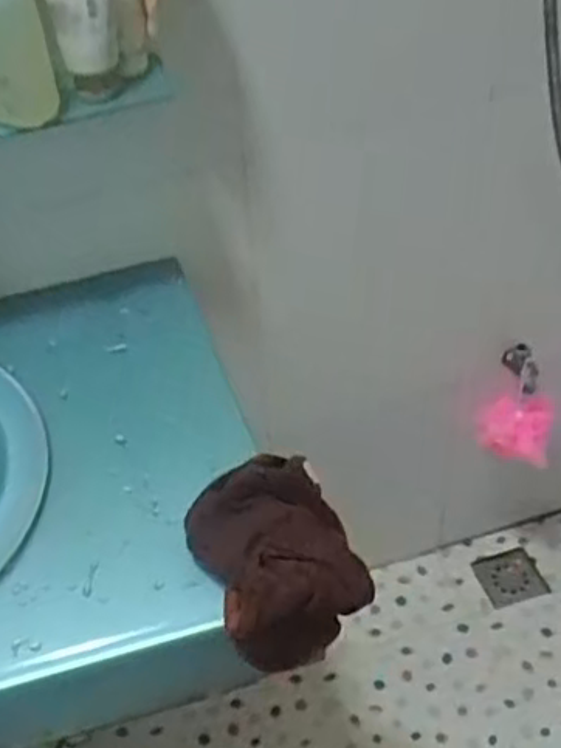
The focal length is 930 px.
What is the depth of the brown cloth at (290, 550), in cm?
79.4
